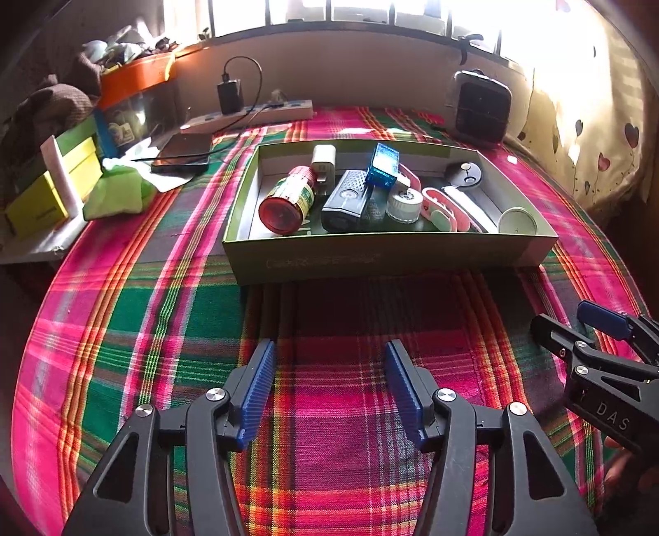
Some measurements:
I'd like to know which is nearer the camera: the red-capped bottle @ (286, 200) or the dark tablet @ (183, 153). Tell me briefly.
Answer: The red-capped bottle, by the look of it.
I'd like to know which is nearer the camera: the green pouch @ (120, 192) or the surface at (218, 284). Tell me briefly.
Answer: The surface at (218, 284), by the look of it.
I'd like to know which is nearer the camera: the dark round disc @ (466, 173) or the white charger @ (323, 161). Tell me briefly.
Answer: The white charger, by the look of it.
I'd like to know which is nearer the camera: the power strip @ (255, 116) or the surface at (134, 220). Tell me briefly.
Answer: The surface at (134, 220), by the look of it.
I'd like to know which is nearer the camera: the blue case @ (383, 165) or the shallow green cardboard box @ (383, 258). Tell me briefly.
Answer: The shallow green cardboard box, by the look of it.
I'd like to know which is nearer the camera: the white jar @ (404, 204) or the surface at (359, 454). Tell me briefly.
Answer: The surface at (359, 454), by the look of it.
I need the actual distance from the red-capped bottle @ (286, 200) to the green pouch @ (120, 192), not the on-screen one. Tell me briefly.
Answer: They're about 0.200 m apart.
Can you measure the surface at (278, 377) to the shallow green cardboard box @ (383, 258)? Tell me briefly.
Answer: It comes to 0.086 m.
